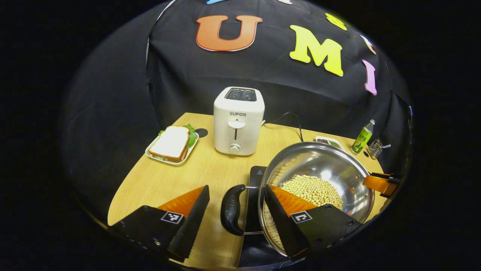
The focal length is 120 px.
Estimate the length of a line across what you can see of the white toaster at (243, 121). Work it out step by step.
Real size: about 10.9 cm
Edges: (213, 118), (261, 123)
Size in the image = sqrt((261 - 213)^2 + (123 - 118)^2) = 48 px
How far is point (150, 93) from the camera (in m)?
0.433
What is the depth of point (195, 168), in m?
0.279
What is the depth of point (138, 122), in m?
0.418
